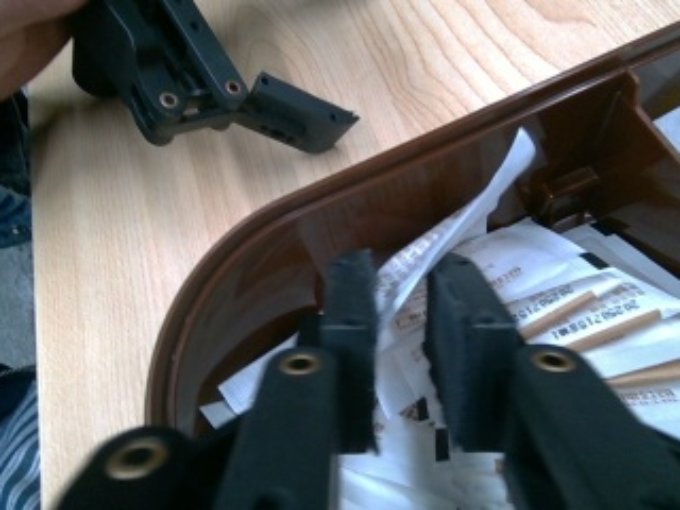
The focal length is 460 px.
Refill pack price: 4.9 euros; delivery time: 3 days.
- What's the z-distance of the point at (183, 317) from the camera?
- 10.5 centimetres
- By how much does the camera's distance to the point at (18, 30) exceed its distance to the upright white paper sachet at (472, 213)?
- 5.5 centimetres
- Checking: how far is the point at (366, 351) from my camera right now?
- 7.5 centimetres
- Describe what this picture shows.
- A black gripper is holding a white paper packet above a brown container of similar packets on a wooden table, while another black gripper device is near a hand at the top left.
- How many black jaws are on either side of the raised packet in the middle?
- There are two jaws.
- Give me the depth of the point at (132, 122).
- 22.8 centimetres
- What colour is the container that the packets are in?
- The container is brown.
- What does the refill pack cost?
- 4.9 euros
